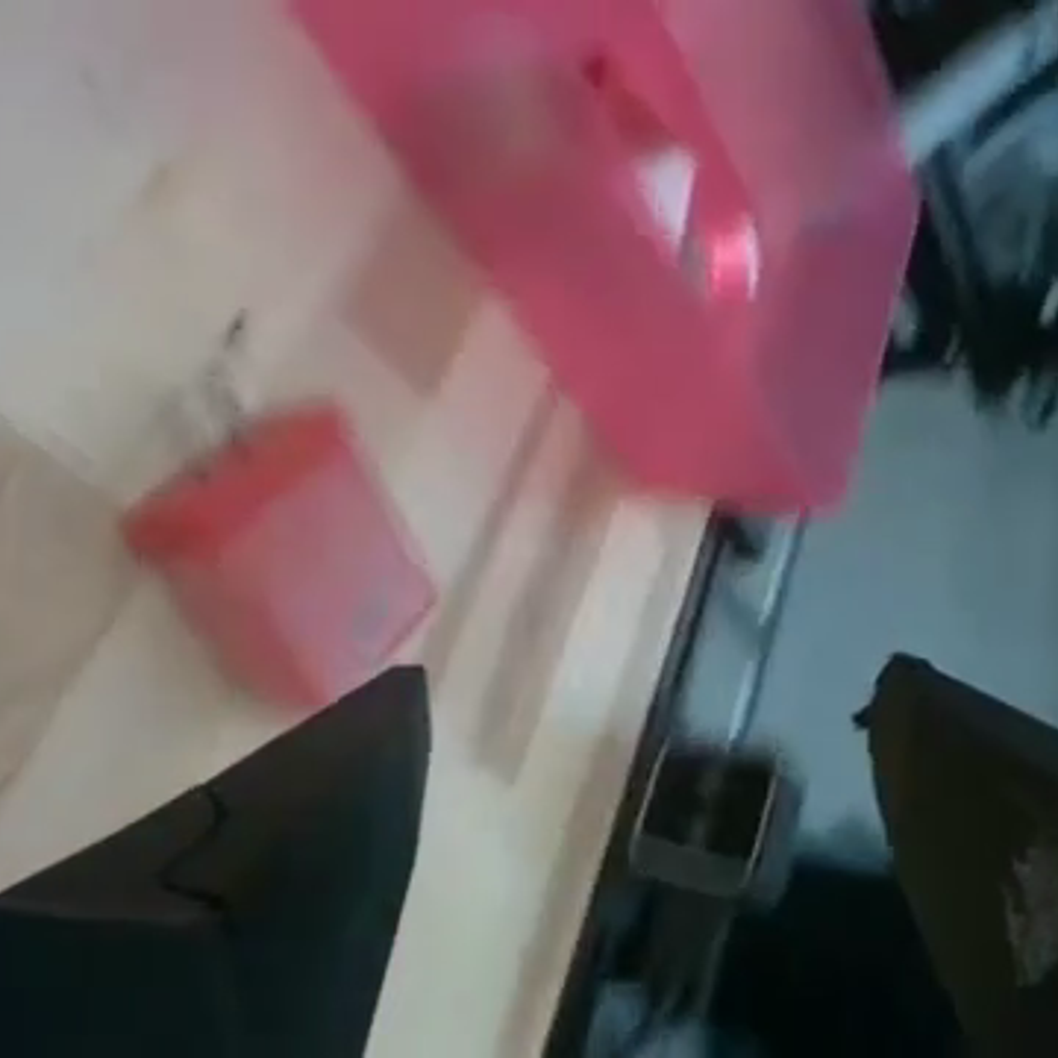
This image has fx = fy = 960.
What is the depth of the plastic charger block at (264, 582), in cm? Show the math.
Physical span ≈ 5.2 cm
Edge pixels: (195, 630), (387, 499)
Apparent span = √((387 − 195)² + (630 − 499)²) = 232 px
Depth = focal length × physical span ÷ apparent span = 960 × 5.2 ÷ 232 = 21.5 cm
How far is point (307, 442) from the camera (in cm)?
21.8
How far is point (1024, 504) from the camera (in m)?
3.37
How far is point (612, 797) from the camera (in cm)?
33.1
